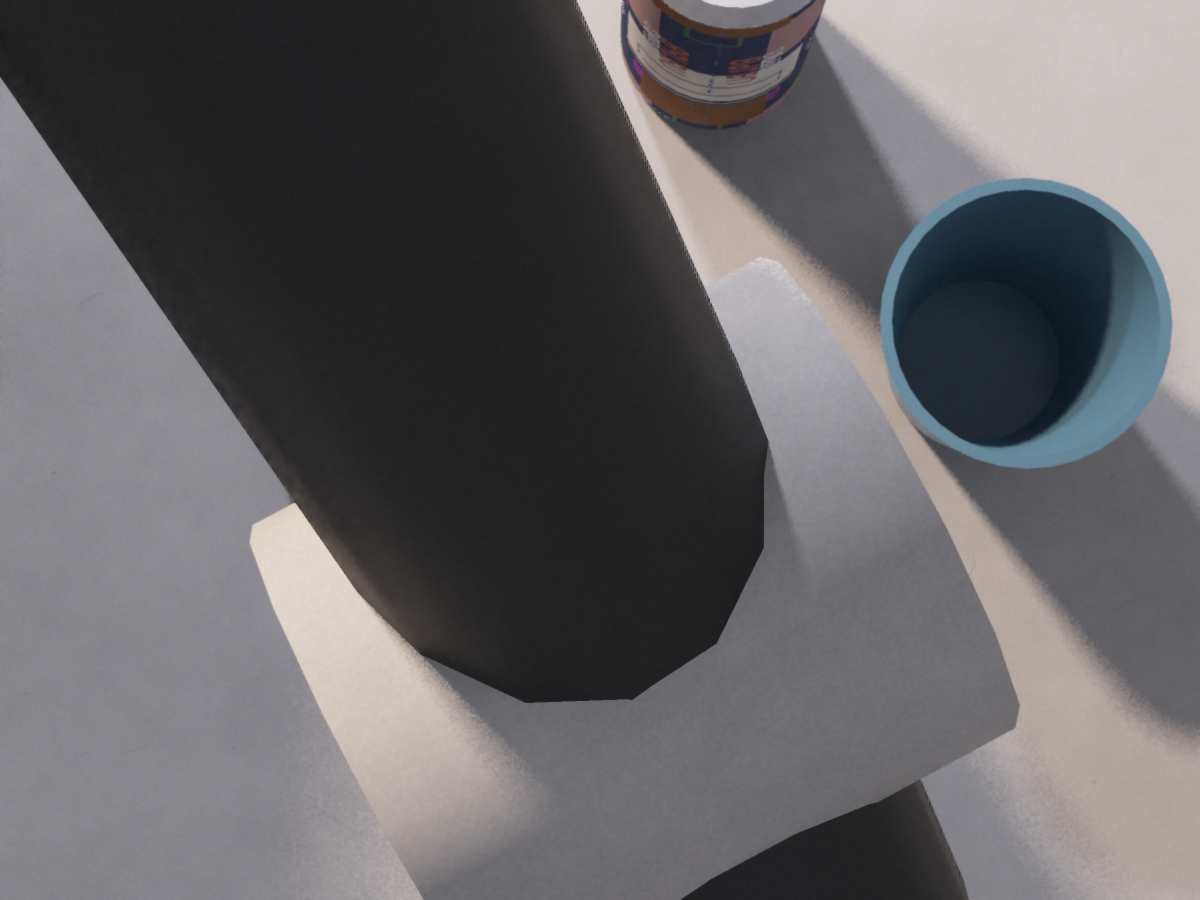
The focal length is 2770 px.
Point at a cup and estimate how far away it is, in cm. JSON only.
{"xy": [1025, 323], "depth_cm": 77.7}
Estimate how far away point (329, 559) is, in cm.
37.0
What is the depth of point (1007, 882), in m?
0.77
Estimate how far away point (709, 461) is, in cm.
34.2
